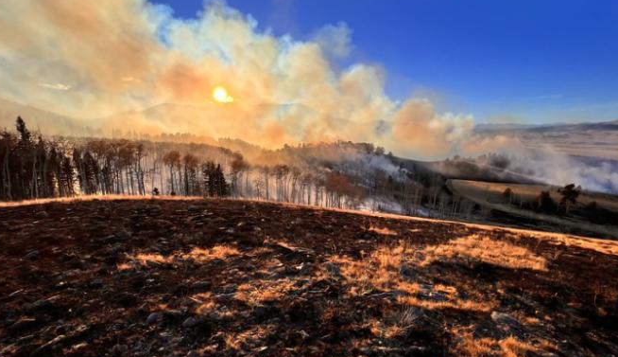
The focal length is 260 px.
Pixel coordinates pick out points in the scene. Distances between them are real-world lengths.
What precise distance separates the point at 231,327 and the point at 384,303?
519 cm

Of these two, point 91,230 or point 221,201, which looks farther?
point 221,201

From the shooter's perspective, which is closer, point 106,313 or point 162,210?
point 106,313

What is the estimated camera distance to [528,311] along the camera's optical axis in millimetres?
9657

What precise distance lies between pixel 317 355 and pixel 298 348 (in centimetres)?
55

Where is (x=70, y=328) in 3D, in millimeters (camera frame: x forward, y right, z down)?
(7106, -6576, 4126)

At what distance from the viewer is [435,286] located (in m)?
11.2

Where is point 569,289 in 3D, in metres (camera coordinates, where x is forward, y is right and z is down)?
(11.79, 11.45, 4.90)

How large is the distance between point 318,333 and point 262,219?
14.2m

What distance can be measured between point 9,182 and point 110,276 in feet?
222

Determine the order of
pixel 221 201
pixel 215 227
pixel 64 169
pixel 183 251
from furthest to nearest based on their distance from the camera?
1. pixel 64 169
2. pixel 221 201
3. pixel 215 227
4. pixel 183 251

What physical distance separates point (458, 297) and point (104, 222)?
20504 millimetres

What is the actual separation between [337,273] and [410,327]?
4163 millimetres

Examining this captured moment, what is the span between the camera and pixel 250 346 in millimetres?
6830

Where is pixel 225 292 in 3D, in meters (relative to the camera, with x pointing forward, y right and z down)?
(9.57, -3.07, 4.17)

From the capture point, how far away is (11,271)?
32.9 feet

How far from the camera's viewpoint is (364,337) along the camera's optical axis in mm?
7396

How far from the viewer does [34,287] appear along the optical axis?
9060mm

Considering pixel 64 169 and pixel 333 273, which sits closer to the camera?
pixel 333 273

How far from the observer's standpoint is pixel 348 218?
995 inches

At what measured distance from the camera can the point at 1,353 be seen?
606 centimetres

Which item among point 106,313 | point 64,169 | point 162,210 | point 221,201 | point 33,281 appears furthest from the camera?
point 64,169

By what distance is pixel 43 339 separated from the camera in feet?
21.8
